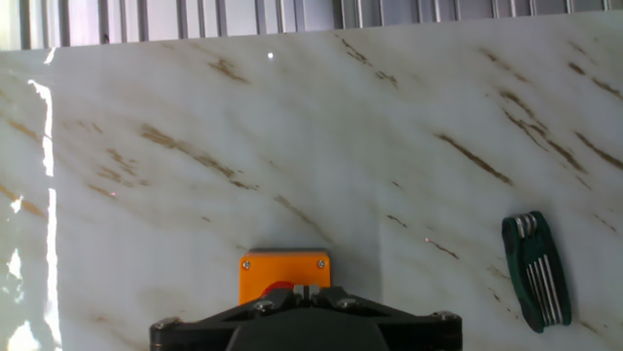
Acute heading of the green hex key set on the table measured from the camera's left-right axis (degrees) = 78
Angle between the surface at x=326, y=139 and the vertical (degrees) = 90
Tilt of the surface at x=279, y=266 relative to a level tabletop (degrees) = 5
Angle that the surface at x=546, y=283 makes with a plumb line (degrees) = 84
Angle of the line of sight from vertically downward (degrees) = 3
